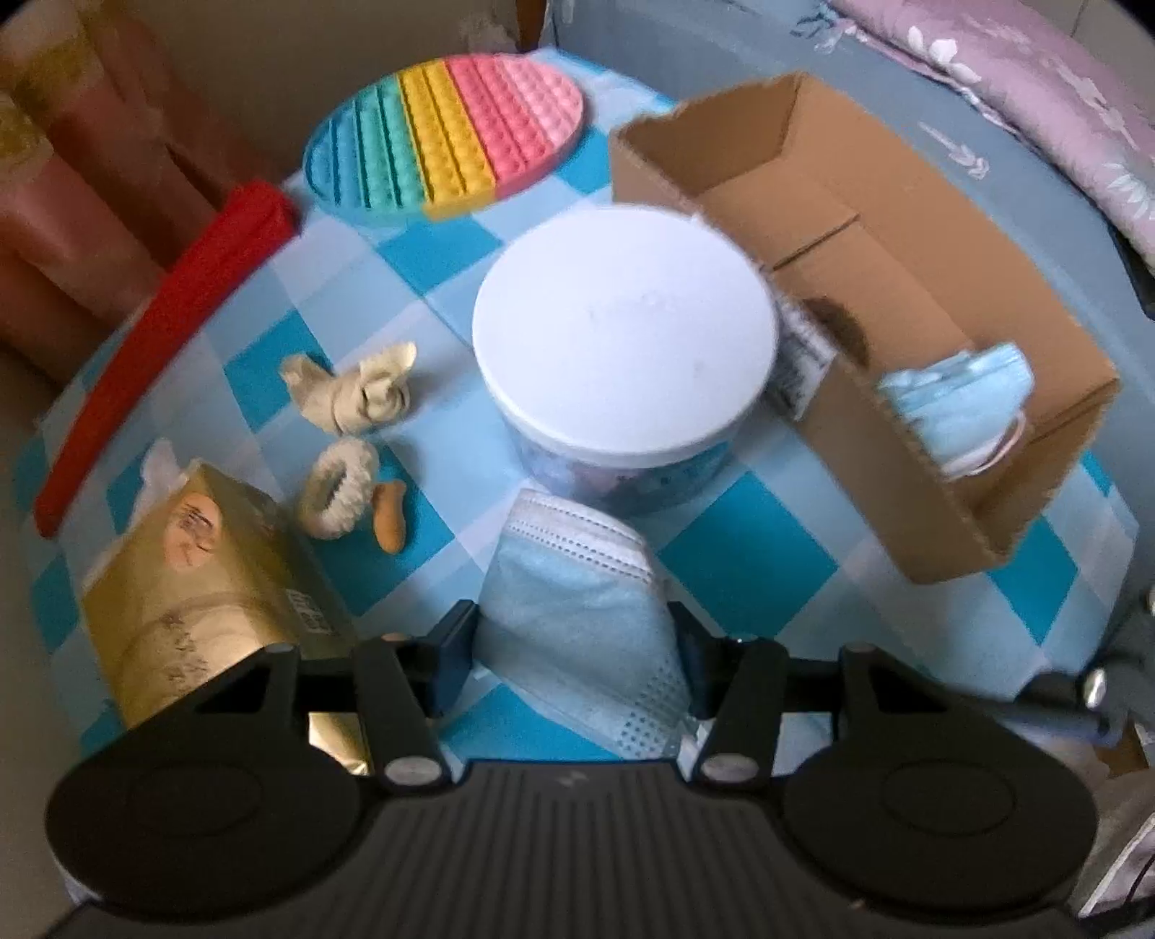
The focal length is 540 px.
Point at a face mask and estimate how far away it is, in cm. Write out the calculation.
Position in the image: (577, 615)
Endpoints: (558, 724), (631, 529)
Apparent size = √((631 − 558)² + (724 − 529)²) = 208 px
True size ≈ 5.2 cm
Depth = focal length × true size / apparent size = 540 × 5.2 / 208 = 13.5 cm
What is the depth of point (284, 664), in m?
0.080
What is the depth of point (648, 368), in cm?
15.1
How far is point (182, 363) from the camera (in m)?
0.250
